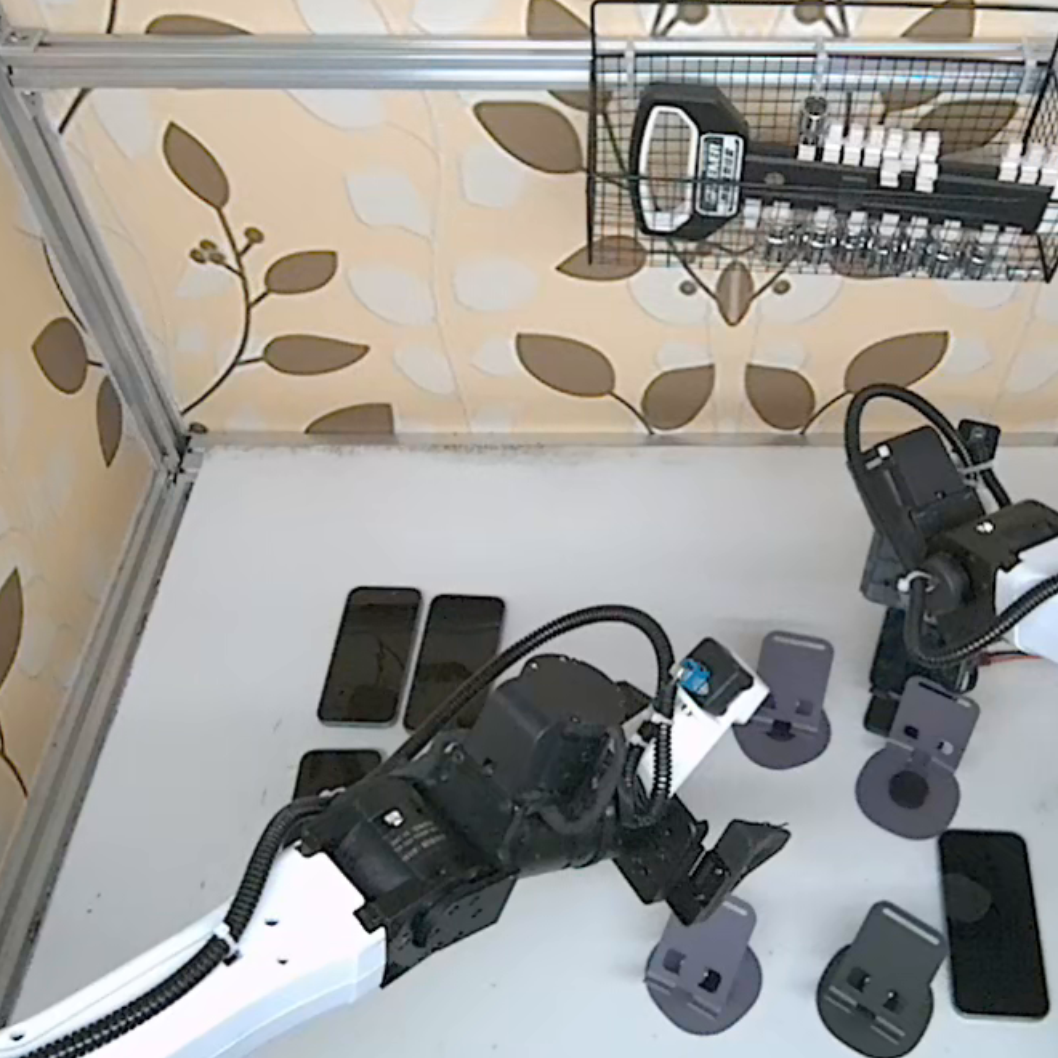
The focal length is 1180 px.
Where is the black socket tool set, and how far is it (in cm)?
(698, 170), 86.2 cm
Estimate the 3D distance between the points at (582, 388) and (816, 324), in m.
0.25
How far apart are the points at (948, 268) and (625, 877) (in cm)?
52.5
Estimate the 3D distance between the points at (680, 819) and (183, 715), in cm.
57.5
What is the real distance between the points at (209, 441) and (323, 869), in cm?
84.5
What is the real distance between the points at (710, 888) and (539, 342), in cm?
67.3
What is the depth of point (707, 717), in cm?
63.9
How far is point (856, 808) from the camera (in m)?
0.97
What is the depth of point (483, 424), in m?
1.25
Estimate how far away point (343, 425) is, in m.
1.25
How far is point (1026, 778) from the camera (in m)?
0.98
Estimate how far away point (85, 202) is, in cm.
106.4
